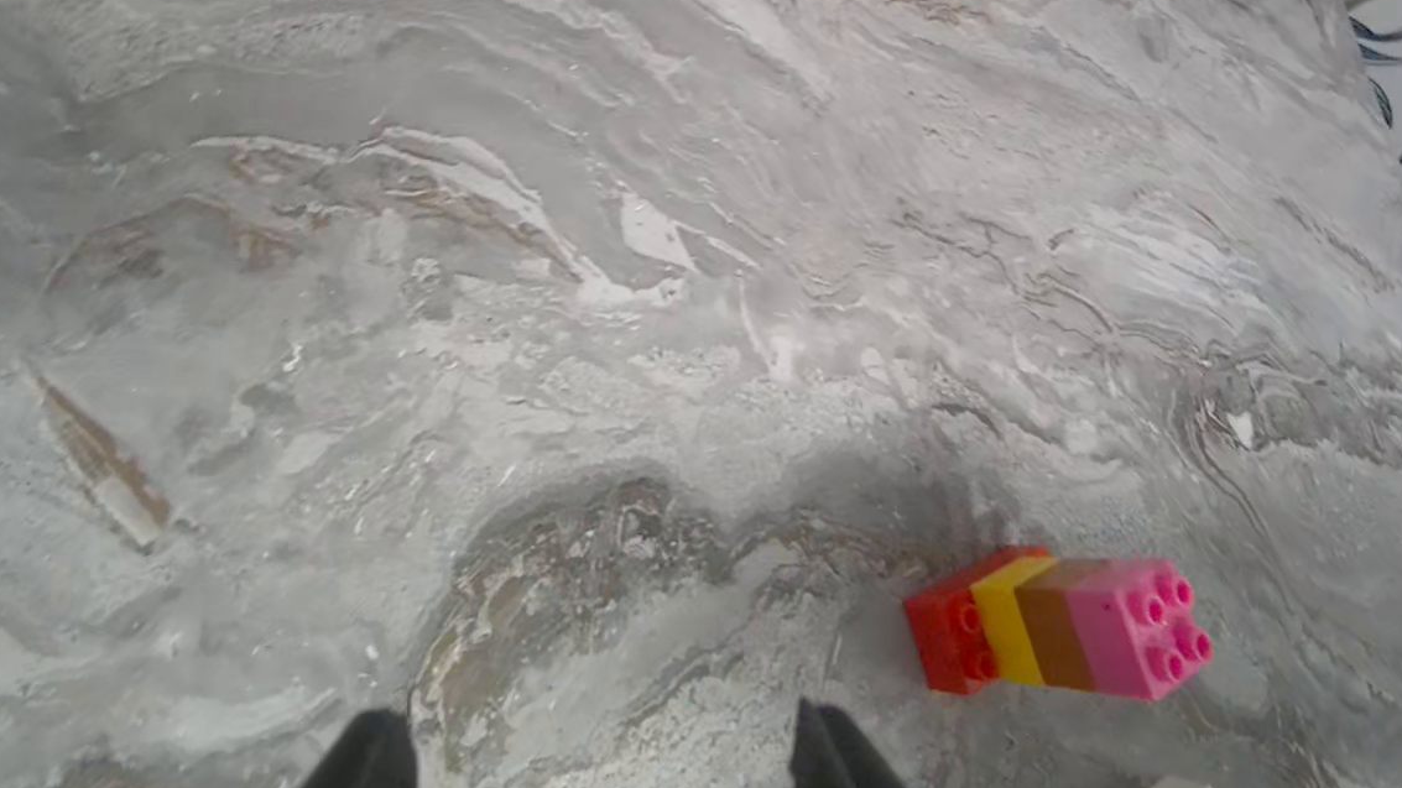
What is the distance between the camera and the pink brick at pixel (1132,603)? [cm] Leave out the unit. 25.6
Looking at the pink brick at pixel (1132,603), how wide is it? [cm] Leave out the unit. 3.7
How far does the yellow brick at pixel (1000,588) lie from the point of view of this shot? [cm] Leave out the unit. 29.7
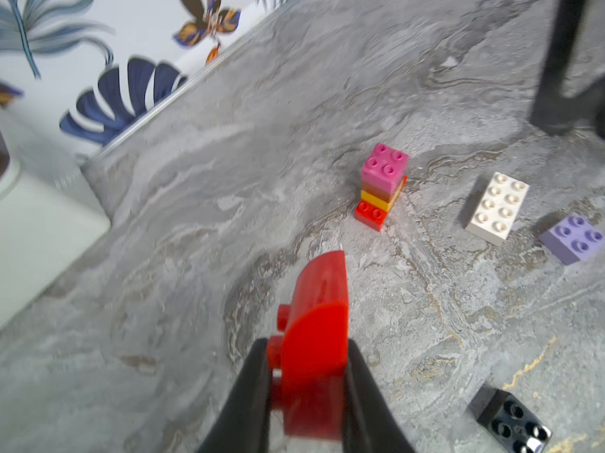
What is the distance between the camera and the pink brick at pixel (384,166)? [cm] Leave out the unit. 23.7
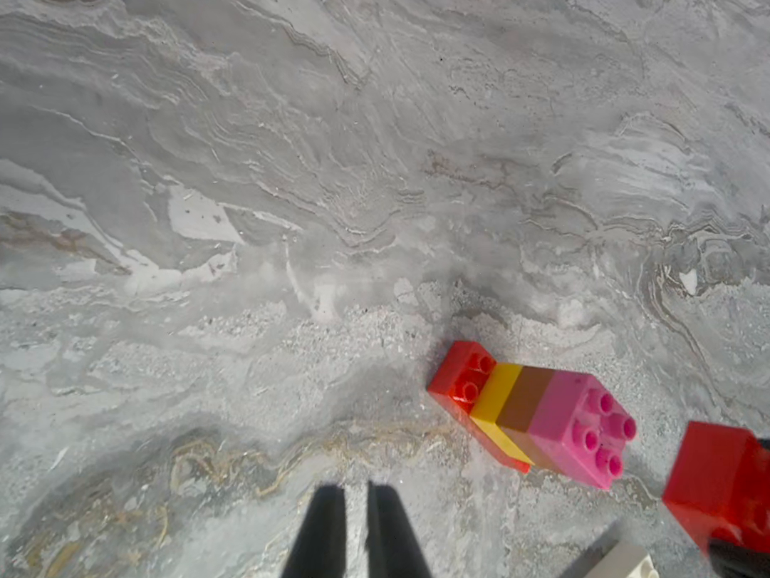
What is the distance between the camera and the yellow brick at pixel (505,375)? [cm] Leave out the unit. 23.6
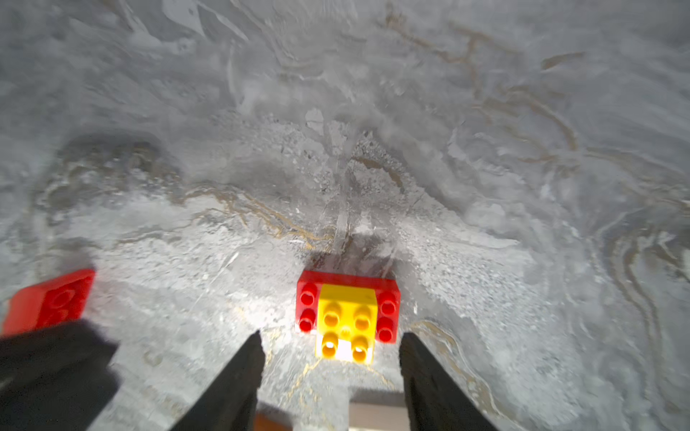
What is the distance between the camera and the small yellow plastic brick at pixel (348,306)? [cm] Leave out the unit. 13.3
